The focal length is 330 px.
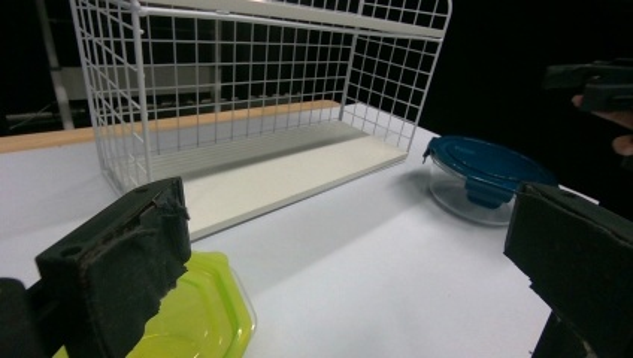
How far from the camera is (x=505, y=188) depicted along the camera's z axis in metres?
0.351

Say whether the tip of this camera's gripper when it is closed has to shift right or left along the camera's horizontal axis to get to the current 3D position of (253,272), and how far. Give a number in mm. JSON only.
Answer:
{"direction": "left", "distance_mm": 64}

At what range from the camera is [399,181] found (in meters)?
0.466

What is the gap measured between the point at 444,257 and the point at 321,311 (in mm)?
153

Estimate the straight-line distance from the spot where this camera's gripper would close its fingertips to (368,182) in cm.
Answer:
34.0

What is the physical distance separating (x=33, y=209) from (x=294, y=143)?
31.0cm

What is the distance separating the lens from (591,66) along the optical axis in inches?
13.88

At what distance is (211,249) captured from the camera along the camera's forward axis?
0.289m

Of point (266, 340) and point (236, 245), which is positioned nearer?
point (266, 340)

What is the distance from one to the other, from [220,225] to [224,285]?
12.3 cm

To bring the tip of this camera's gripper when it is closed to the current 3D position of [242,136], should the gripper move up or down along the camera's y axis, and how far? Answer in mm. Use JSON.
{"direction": "up", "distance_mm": 71}

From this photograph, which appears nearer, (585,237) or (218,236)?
(585,237)

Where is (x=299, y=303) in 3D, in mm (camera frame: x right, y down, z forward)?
(-14, 98, 255)

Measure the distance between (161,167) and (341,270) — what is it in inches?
9.22

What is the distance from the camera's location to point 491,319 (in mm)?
270

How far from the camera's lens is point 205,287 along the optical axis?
0.619ft

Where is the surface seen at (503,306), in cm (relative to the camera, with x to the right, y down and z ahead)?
(16.5, 11.3, 28.4)

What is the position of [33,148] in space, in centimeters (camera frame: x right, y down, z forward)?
(-34.7, -3.8, 39.3)

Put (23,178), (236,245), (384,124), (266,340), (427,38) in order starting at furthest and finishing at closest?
(384,124)
(427,38)
(23,178)
(236,245)
(266,340)

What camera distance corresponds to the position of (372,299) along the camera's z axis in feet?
0.887

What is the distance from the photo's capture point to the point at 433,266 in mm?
318

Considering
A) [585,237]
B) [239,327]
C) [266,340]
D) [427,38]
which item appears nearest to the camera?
[585,237]

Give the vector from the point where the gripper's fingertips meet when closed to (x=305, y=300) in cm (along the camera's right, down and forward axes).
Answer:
(-1.9, 8.9, 14.4)

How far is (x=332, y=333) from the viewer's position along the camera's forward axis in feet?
0.773

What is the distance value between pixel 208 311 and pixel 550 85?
16.85 inches

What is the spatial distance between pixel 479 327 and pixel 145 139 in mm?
296
